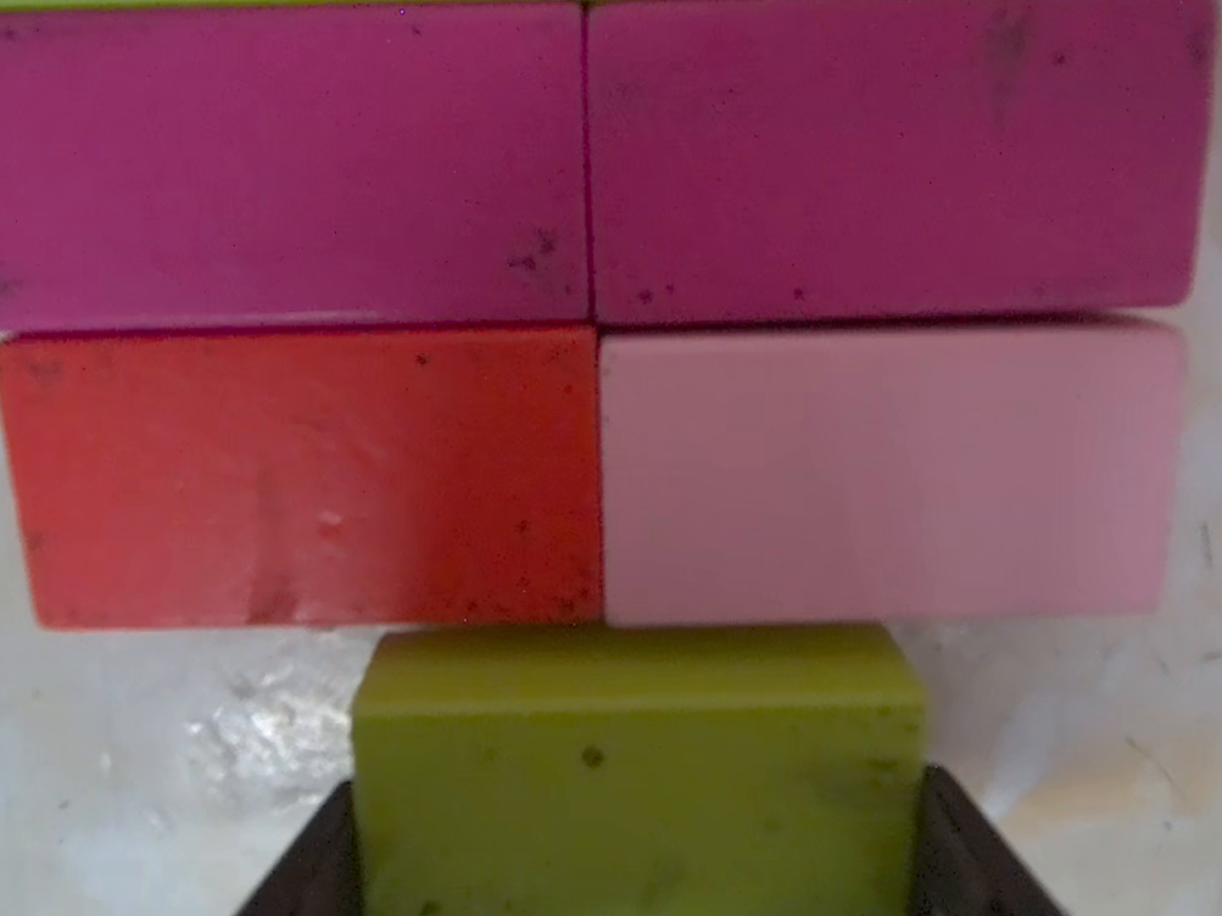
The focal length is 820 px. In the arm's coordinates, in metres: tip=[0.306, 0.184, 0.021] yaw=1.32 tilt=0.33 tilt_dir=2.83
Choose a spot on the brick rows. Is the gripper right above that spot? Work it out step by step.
Brick rows: pixel (576, 161)
Spot straight below the gripper: (620, 838)
Gap right in the picture ≈ -0.005 m
Gap up in the picture ≈ 0.071 m
Picture right, in the arm's axes = (cos(yaw), sin(yaw)) = (cos(1.32), sin(1.32)) = (0.248, 0.969)
Picture up, in the arm's axes = (-sin(yaw), cos(yaw)) = (-0.969, 0.248)
Move = gap right × picture right + gap up × picture up = -0.005 × (0.248, 0.969) + 0.071 × (-0.969, 0.248) = (-0.070, 0.013) m
Goal = tip + move = (0.306, 0.184) + (-0.070, 0.013) = (0.236, 0.197) m
Length of the move = √((-0.070)² + 0.013²) = 0.071 m
Lined up (within 0.02 m)? 0.071 ≥ 0.02, so no
